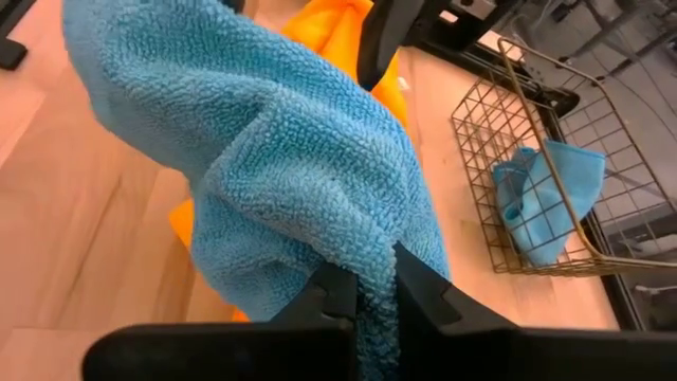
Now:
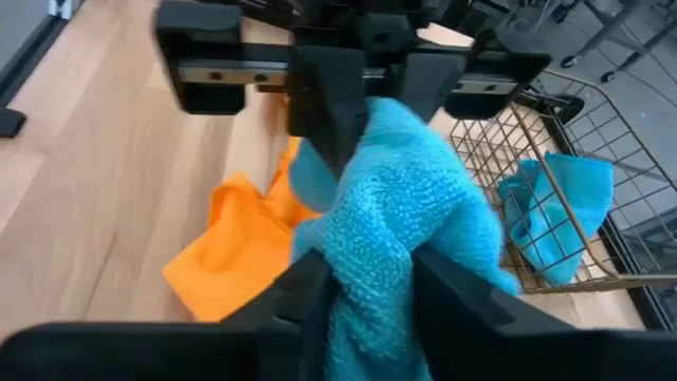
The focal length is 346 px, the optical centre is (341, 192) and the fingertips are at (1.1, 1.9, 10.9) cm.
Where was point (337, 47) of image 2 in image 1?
out of view
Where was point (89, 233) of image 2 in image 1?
[93, 173]
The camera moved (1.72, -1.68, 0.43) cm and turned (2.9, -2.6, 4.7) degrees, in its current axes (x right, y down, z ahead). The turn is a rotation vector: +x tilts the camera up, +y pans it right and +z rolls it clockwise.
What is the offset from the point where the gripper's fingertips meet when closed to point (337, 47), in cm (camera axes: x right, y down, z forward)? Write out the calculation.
Match in image 1: out of view, so can't triangulate
Depth by eye ~ 14.8 cm
Right of the camera = (x - centre x) * depth / focal length = (337 - 341) * 14.8 / 346 = -0.2 cm
Down from the camera = (y - centre y) * depth / focal length = (47 - 192) * 14.8 / 346 = -6.2 cm
From the fingertips = (right, down, depth) - fingertips = (-0.2, -6.2, 14.8) - (1.1, 1.9, 10.9) = (-1.3, -8.1, 3.9) cm
Would the fingertips close on that exact spot? no
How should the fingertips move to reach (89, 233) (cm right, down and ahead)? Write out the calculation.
Match in image 1: (93, 173)
Lens distortion: small
With the camera's turn undone = (93, 173) rotated by (-2.9, 2.6, -4.7) degrees = (116, 210)
Disparity in x = 116 - 89 = 27 px
Pixels from centre = 116 - 341 = -225 px
Depth = (focal length * move right - pixels from centre * move ahead) / disparity = (346 * 1.72 - (-225) * 0.43) / 27 = (595.12 - (-96.75)) / 27 = 691.87 / 27 = 25.6 cm
Right of the camera ~ -18.9 cm
Down from the camera ~ 3.0 cm
From the fingertips = (right, down, depth) - fingertips = (-18.9, 3.0, 25.6) - (1.1, 1.9, 10.9) = (-20.0, 1.1, 14.7) cm
Would the fingertips close on that exact spot? no
